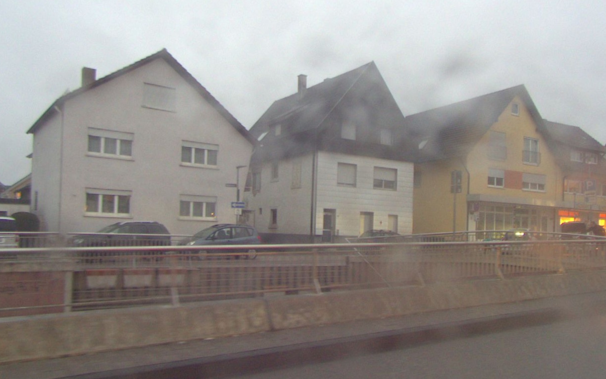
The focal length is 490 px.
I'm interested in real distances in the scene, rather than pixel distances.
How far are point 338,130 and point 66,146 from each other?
17317 mm

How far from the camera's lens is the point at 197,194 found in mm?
26427

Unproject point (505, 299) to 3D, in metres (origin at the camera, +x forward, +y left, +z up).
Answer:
(8.38, -3.43, -1.80)

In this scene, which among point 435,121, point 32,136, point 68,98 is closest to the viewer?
point 68,98

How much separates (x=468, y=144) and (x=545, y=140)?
9687mm

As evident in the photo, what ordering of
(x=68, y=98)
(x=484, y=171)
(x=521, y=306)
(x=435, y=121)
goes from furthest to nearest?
(x=435, y=121), (x=484, y=171), (x=68, y=98), (x=521, y=306)

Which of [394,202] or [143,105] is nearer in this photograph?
[143,105]

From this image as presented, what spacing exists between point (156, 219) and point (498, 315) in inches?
804

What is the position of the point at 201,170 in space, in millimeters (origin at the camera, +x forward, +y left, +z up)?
(26550, 5519, 982)

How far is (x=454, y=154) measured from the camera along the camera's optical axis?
38525 mm

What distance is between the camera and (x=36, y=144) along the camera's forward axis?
28717 mm

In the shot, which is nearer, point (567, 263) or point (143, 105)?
point (567, 263)

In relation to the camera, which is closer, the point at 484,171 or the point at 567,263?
the point at 567,263

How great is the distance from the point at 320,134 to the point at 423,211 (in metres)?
13.5

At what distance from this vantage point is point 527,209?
4236cm

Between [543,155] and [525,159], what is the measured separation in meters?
2.45

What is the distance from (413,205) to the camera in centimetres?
4207

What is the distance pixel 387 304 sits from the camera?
23.2 feet

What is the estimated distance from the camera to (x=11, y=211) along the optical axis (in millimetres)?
23972

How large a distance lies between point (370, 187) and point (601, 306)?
25798 mm

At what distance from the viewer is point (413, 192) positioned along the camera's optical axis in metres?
42.2

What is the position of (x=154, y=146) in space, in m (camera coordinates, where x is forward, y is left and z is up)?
(25.03, 7.62, 2.11)

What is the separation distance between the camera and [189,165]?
26148 millimetres
